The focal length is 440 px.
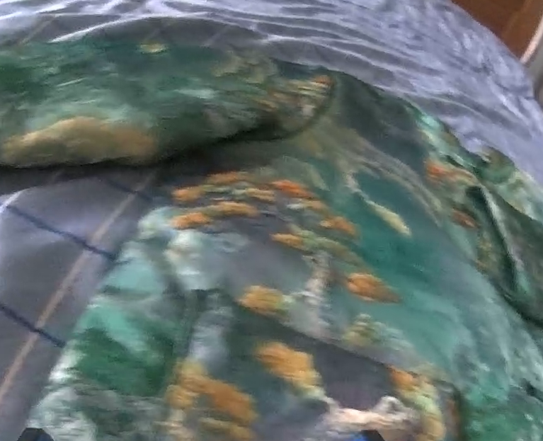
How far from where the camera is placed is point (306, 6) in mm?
1024

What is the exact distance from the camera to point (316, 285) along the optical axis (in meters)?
0.212

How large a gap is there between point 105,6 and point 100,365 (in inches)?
20.83

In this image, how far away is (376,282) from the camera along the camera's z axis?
0.234 meters

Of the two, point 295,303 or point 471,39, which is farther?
point 471,39

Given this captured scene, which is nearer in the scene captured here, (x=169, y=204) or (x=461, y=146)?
(x=169, y=204)

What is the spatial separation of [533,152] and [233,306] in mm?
908

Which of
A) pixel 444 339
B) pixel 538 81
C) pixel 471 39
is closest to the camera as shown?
pixel 444 339

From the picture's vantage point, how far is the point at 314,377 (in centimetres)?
17.0

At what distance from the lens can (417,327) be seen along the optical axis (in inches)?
8.60

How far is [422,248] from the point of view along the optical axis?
28.0 centimetres

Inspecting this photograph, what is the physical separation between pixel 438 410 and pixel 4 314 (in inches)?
7.67

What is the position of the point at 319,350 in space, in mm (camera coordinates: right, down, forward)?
(22, 55, 183)

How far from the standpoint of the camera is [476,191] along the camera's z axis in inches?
15.27

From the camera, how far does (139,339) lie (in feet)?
0.510

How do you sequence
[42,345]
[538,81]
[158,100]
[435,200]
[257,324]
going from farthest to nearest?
[538,81]
[435,200]
[158,100]
[257,324]
[42,345]

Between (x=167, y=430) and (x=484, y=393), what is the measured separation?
0.548 feet

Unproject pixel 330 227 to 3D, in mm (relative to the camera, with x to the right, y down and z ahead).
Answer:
(35, 3, 260)

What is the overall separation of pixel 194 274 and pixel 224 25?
1.350 feet

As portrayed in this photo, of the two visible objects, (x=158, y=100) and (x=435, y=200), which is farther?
(x=435, y=200)

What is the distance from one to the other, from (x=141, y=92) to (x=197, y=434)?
0.225 m

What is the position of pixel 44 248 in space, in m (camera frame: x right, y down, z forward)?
(-0.105, 0.009, 0.185)

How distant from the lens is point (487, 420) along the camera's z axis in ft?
0.617
